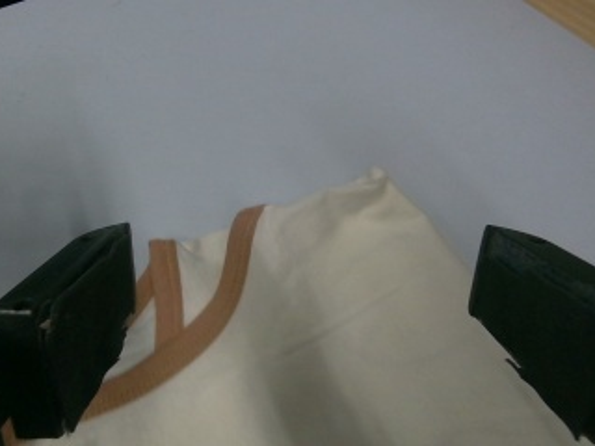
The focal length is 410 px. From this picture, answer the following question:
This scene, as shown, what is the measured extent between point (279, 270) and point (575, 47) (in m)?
0.22

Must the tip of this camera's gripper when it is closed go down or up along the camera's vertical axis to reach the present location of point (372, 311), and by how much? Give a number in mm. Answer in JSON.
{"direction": "down", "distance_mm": 31}

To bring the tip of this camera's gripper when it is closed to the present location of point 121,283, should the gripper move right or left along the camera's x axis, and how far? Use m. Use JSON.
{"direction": "left", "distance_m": 0.033}

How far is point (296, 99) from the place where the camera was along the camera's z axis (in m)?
0.24

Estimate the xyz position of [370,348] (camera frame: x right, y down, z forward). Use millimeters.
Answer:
(29, 50, 164)

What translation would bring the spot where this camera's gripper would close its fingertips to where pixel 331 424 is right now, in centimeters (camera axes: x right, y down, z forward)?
(1.4, 6.8, 3.8)

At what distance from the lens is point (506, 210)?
195 millimetres

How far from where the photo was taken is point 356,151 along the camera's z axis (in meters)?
0.22

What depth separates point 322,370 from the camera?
160mm

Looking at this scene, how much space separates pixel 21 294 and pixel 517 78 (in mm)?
264

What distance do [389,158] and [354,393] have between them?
0.12 m

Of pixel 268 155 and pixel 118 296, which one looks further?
pixel 268 155

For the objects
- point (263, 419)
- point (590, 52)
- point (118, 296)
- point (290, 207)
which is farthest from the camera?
point (590, 52)

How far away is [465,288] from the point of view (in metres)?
0.18

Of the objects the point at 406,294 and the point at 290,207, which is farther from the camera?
the point at 290,207

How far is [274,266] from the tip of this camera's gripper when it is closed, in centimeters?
7.2

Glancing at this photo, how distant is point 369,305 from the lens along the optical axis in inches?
6.83

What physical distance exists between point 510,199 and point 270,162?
4.60 inches

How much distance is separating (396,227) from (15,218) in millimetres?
194

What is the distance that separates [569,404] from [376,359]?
96 mm

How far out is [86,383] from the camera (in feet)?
0.20

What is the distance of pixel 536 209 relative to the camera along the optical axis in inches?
7.68

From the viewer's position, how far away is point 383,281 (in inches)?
7.04

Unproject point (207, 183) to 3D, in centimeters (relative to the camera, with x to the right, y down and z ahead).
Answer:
(-4.7, -2.1, 20.8)

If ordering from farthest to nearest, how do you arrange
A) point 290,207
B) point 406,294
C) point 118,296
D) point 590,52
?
1. point 590,52
2. point 290,207
3. point 406,294
4. point 118,296

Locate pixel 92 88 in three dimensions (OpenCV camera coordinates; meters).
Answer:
(-0.132, -0.087, 0.247)
